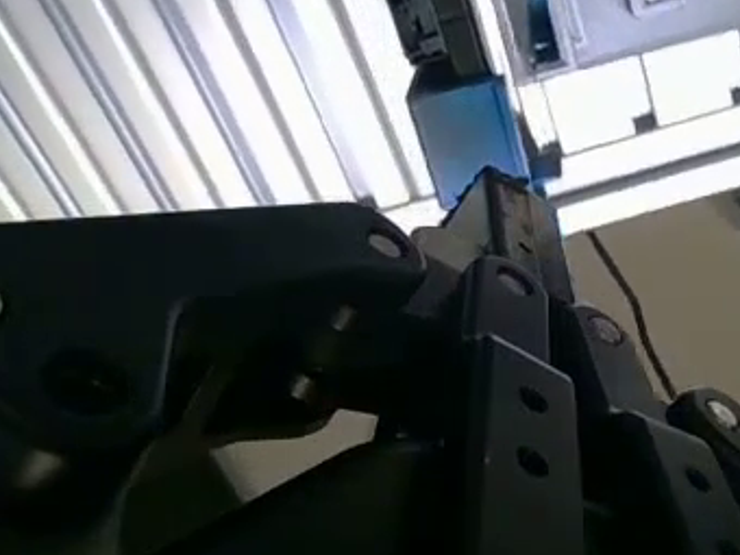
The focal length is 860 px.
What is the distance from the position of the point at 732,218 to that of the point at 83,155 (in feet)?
3.631

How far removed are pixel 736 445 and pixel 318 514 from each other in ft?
0.185

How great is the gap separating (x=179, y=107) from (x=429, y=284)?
10.32 inches

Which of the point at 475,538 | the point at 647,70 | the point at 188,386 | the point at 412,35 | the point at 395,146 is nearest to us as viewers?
the point at 475,538

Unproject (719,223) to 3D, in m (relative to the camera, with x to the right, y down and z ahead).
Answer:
(0.533, -0.083, 1.255)

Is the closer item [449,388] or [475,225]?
[449,388]

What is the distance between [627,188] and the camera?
1.148ft

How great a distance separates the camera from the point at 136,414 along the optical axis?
0.072 m

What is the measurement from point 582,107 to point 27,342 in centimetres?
29.2

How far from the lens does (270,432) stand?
0.327 feet

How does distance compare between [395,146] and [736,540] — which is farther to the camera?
[395,146]

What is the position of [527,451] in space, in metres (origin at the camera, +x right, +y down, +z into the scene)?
(0.015, 0.017, 0.082)

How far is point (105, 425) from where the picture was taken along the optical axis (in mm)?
70

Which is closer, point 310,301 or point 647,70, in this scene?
point 310,301

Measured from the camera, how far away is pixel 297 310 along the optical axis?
9.9 cm

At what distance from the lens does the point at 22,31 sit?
34.1 centimetres

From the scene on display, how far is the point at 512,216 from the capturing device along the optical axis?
0.139 m

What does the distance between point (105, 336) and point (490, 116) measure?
0.366 feet

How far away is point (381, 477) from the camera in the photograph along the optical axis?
81mm

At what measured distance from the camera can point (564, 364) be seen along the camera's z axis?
113 millimetres

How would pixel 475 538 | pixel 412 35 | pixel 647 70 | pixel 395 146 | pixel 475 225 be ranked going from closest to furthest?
pixel 475 538 → pixel 475 225 → pixel 412 35 → pixel 647 70 → pixel 395 146

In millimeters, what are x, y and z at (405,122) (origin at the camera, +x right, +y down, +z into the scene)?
(15, -62, 345)

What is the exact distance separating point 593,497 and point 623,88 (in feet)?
0.863
